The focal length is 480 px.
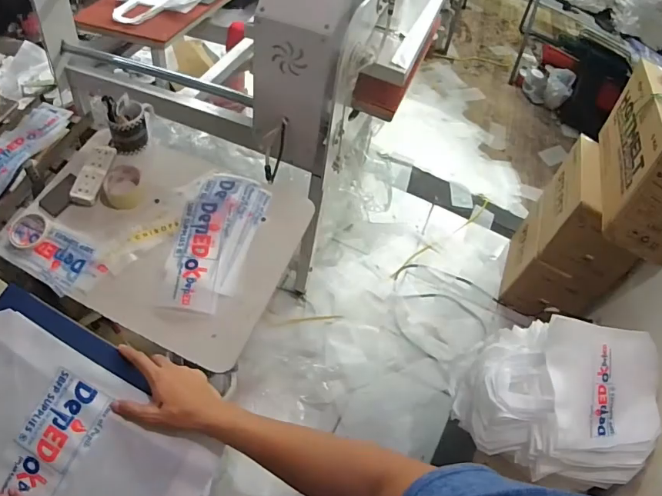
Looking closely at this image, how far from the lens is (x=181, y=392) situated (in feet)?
1.731

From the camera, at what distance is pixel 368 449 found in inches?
16.50

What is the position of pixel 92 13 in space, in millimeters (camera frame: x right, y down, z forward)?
(-676, -697, 1140)

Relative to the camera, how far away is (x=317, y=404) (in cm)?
142.5

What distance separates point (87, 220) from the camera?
2.667 ft

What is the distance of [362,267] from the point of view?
170.6cm

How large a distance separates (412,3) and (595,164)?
31.18 inches

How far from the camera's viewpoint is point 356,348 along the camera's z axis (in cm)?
151.5

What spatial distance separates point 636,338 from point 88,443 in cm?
118.5

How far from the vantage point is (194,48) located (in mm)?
1683

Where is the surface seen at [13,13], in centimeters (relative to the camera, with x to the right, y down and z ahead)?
(-181.5, -140.5, 207.5)

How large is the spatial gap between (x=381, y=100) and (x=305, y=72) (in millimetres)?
235

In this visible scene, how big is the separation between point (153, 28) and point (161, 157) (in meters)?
0.513

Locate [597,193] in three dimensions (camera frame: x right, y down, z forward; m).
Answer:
(0.838, -0.161, 1.303)

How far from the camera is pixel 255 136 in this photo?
1044mm

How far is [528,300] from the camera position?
163.1 centimetres

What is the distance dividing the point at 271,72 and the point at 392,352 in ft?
3.253

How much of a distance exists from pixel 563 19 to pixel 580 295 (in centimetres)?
254.8
